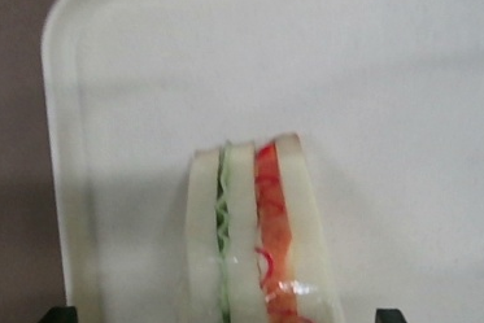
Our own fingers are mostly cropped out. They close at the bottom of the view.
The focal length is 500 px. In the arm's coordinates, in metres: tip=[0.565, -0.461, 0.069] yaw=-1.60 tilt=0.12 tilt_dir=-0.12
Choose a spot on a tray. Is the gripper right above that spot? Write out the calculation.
Tray: pixel (479, 96)
Spot straight below the gripper: (230, 317)
Gap right in the picture ≈ 0.109 m
Gap up in the picture ≈ 0.075 m
Picture right, in the arm's axes = (cos(yaw), sin(yaw)) = (cos(-1.60), sin(-1.60)) = (-0.029, -1.000)
Picture up, in the arm's axes = (-sin(yaw), cos(yaw)) = (1.000, -0.029)
Move = gap right × picture right + gap up × picture up = 0.109 × (-0.029, -1.000) + 0.075 × (1.000, -0.029) = (0.072, -0.111) m
Goal = tip + move = (0.565, -0.461) + (0.072, -0.111) = (0.637, -0.572) m
Length of the move = √(0.072² + (-0.111)²) = 0.132 m
Lined up (within 0.02 m)? 0.132 ≥ 0.02, so no
